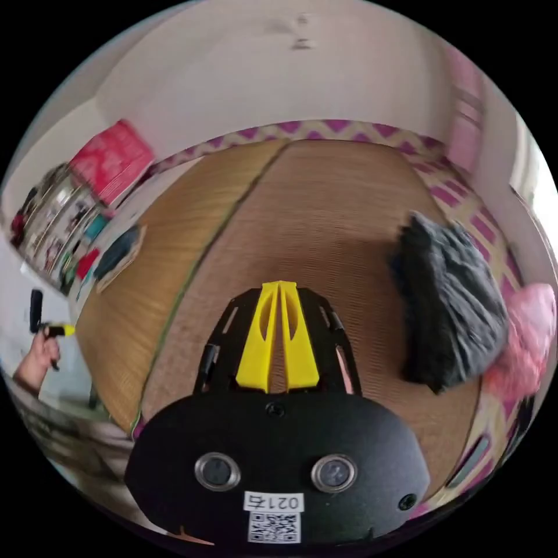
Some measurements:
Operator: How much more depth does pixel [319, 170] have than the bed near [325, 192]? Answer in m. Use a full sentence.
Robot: The front-to-back separation from the bed near [325, 192] back to pixel [319, 170] is 0.110m.
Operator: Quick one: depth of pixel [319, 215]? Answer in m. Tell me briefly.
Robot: The photo places pixel [319, 215] at a depth of 0.537m.
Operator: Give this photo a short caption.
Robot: Gripper above a mat-covered surface
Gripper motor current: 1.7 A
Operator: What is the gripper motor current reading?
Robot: The gripper motor current is 1.7 A.
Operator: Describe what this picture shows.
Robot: A fisheye view shows a black gripper with yellow fingers over a brown mat, with crumpled dark grey and pink items on the right and a hand holding another yellow-tipped tool on the left.
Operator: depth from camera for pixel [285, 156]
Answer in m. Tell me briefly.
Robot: Measured from the camera, pixel [285, 156] is 0.876m away.
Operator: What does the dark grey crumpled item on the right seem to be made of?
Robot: Soft fabric
